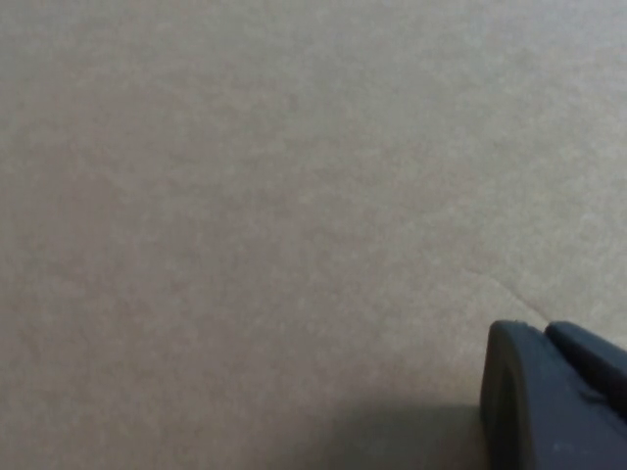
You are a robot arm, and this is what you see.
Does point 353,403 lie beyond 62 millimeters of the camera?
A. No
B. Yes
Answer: B
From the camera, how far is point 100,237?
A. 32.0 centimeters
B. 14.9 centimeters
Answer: B
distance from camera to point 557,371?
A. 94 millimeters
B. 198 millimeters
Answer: A
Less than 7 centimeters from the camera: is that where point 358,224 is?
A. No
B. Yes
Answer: A
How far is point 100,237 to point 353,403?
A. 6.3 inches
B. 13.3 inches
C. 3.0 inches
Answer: C
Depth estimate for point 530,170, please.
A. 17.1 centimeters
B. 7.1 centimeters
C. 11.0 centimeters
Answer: A
